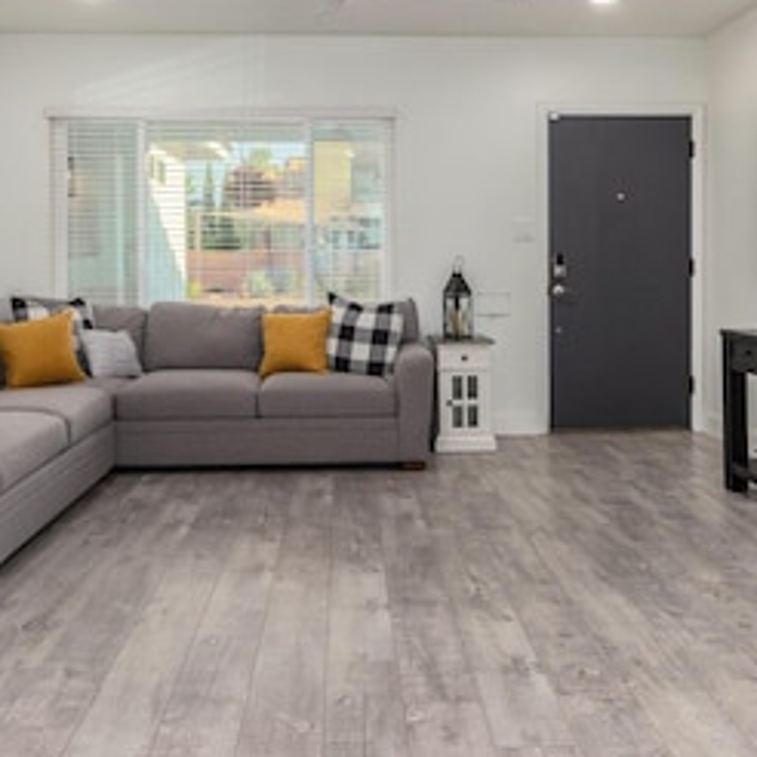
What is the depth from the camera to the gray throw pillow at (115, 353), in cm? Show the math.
Opposite edges: (83, 353), (138, 353)
Actual size across the line of sight ≈ 30.8 cm
Size in the image = 138 - 83 = 55 px
Focal length ≈ 940 px
Depth = focal length × actual size / size in the image = 940 × 30.8 / 55 = 526.4 cm
